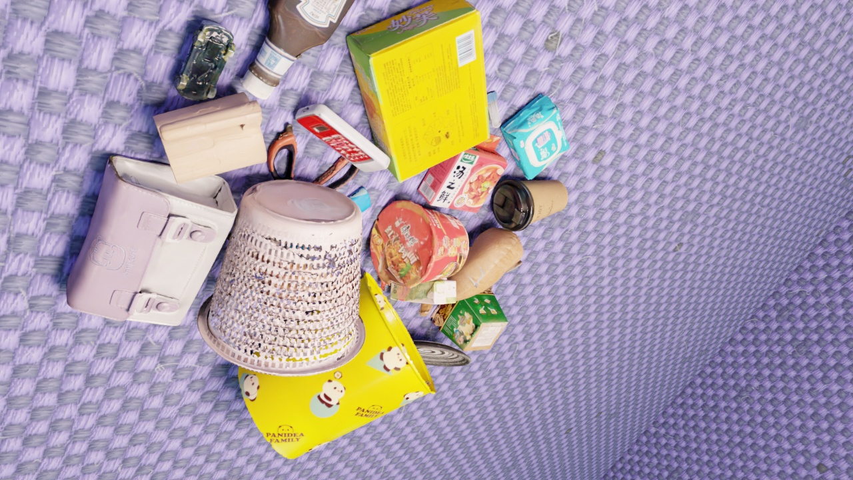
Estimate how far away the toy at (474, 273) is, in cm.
109.8
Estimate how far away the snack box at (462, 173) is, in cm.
98.3
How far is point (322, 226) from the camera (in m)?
0.914
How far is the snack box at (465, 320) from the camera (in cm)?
123.0
